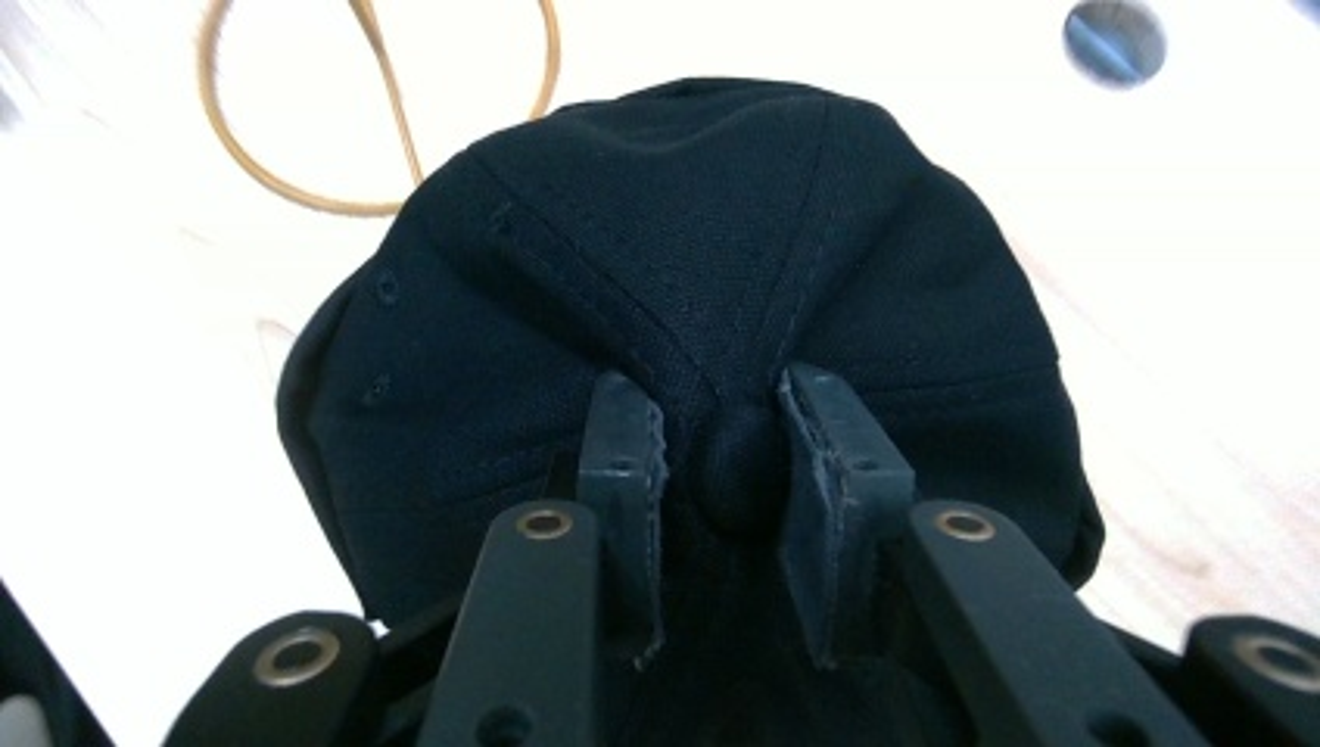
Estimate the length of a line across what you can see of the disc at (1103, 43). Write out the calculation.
True size ≈ 4.8 cm
Endpoints: (1066, 43), (1165, 43)
Apparent size = 1165 - 1066 = 99 px
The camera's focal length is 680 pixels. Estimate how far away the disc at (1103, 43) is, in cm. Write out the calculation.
Depth = focal length · true size / apparent size = 680 · 4.8 / 99 = 33.0 cm
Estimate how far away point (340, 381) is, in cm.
13.4
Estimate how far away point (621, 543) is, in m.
0.08
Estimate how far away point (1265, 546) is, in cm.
27.5
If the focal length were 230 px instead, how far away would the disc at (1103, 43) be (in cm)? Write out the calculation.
Depth = focal length · true size / apparent size = 230 · 4.8 / 99 = 11.2 cm
